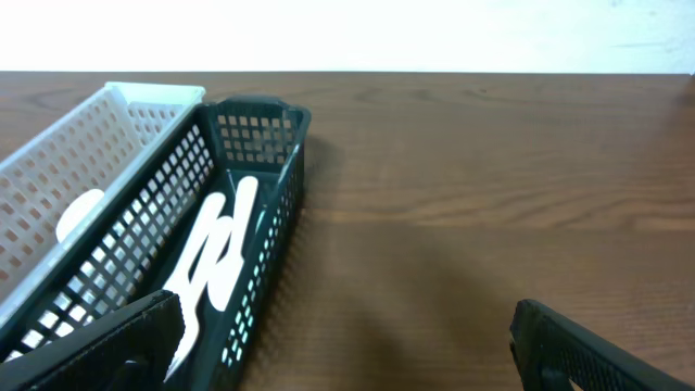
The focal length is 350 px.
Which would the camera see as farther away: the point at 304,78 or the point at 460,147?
The point at 304,78 is the farther one.
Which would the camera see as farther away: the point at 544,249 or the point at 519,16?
The point at 519,16 is the farther one.
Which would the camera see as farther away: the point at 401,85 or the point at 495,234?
The point at 401,85 is the farther one.
